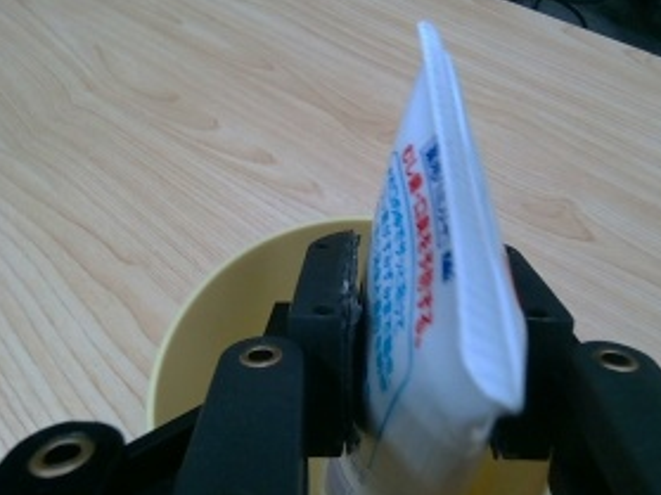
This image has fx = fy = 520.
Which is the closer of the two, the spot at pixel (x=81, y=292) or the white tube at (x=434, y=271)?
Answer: white tube at (x=434, y=271)
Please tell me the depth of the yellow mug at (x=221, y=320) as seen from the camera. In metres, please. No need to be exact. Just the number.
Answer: 0.13
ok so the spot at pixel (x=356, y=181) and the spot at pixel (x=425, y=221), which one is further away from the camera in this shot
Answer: spot at pixel (x=356, y=181)
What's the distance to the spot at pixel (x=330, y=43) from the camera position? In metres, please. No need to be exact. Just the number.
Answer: 0.36
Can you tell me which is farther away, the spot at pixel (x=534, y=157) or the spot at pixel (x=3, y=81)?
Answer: spot at pixel (x=3, y=81)
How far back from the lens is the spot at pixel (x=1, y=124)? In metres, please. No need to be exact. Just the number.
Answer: 0.33
